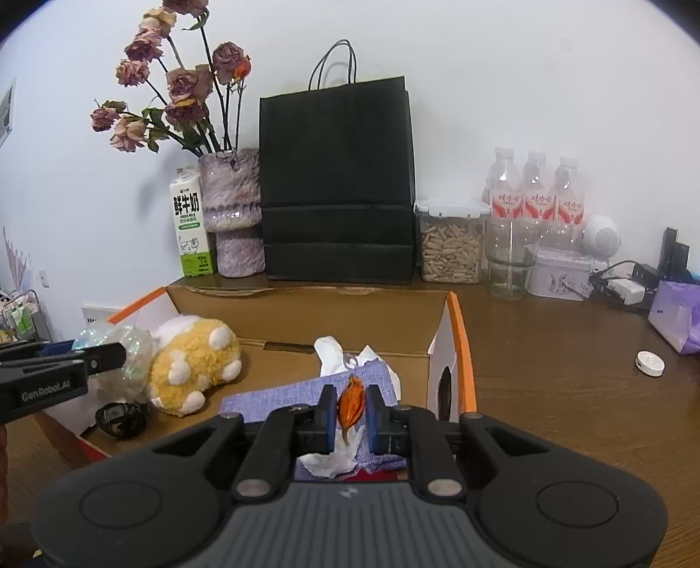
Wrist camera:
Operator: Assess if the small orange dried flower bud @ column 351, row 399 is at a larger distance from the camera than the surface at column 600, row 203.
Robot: no
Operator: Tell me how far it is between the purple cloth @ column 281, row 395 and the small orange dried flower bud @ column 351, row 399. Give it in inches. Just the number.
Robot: 5.2
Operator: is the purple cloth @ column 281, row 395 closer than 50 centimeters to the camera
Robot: yes
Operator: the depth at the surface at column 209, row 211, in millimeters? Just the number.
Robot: 532
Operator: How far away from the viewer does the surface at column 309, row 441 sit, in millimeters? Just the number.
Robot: 89
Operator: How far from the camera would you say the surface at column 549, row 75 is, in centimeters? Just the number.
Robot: 38.5
